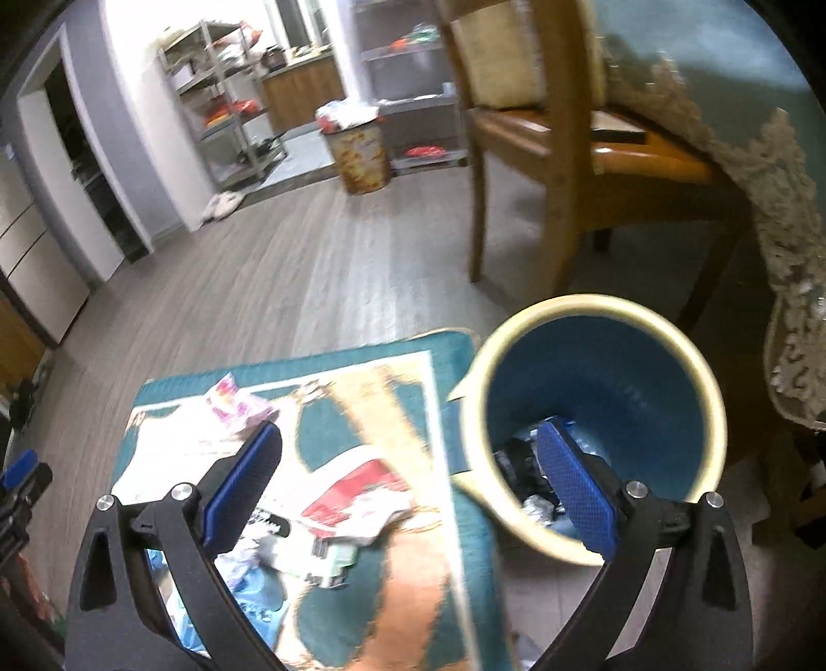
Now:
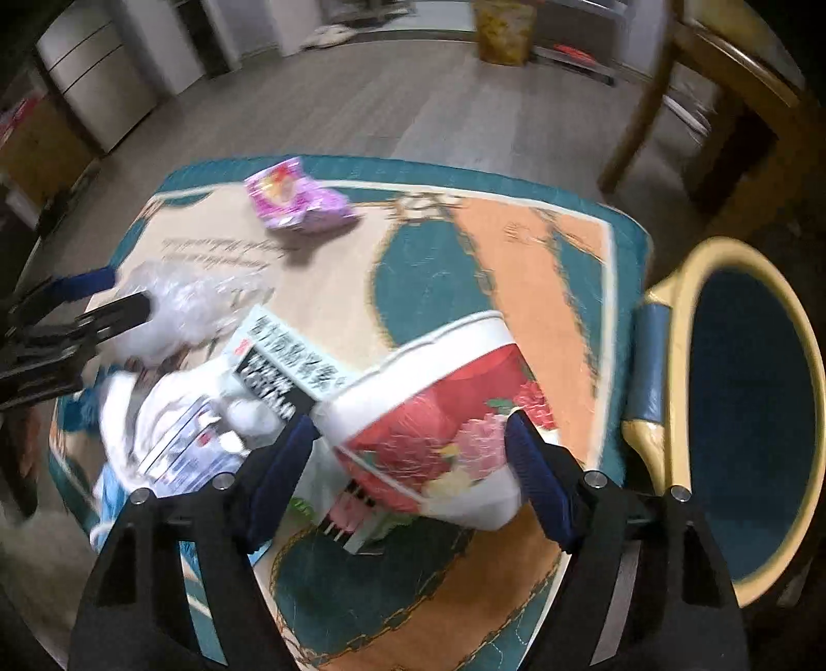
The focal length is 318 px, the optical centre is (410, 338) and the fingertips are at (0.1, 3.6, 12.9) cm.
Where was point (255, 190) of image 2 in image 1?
[212, 403]
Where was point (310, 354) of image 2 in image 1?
[273, 495]
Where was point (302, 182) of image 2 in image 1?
[238, 395]
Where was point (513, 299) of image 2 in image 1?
[373, 432]
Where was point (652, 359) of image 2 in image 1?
[459, 435]
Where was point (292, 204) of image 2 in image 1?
[237, 411]
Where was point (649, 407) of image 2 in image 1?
[464, 463]
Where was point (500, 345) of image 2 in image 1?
[367, 460]
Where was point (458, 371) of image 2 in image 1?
[346, 476]
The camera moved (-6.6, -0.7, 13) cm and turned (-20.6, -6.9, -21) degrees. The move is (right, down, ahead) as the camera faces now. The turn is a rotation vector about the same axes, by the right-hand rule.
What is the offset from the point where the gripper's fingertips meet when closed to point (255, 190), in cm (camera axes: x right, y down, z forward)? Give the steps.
In image 1: (212, 403)
Lens distortion: too large to triangulate
Depth ≈ 21.1 cm
Right of the camera ≈ -12.2 cm
Down from the camera ≈ -11.7 cm
From the fingertips = (right, down, depth) - fingertips = (-12.2, -11.7, 21.1) - (0.1, 3.6, 12.9) = (-12.3, -15.3, 8.2) cm
Between the fingers? no
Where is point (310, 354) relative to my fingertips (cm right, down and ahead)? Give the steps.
In image 1: (273, 495)
Lens distortion: too large to triangulate
Depth ≈ 14.9 cm
Right of the camera ≈ -4.9 cm
Down from the camera ≈ 0.8 cm
From the fingertips = (right, down, depth) - fingertips = (-4.9, 0.8, 14.9) - (0.1, 3.6, 12.9) = (-5.0, -2.8, 2.0) cm
Between the fingers? no
